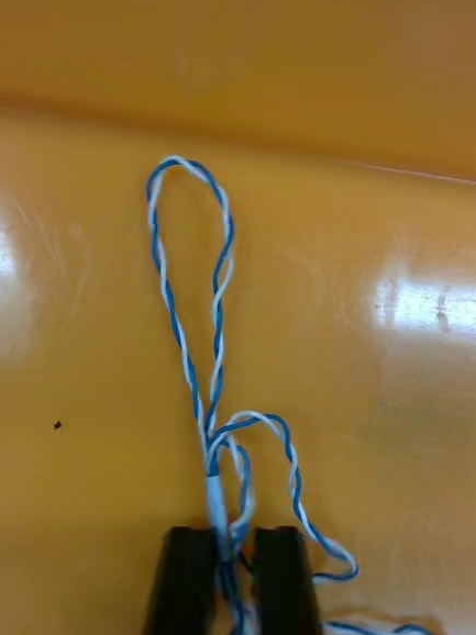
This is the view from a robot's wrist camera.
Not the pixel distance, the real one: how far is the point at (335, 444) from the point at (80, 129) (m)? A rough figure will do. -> 0.10m
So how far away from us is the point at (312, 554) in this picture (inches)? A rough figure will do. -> 4in
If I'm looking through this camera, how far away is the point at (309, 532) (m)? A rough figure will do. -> 0.11m
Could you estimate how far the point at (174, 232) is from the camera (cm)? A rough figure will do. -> 11cm
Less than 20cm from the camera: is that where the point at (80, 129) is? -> yes
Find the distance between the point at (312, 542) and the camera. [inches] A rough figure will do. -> 4in
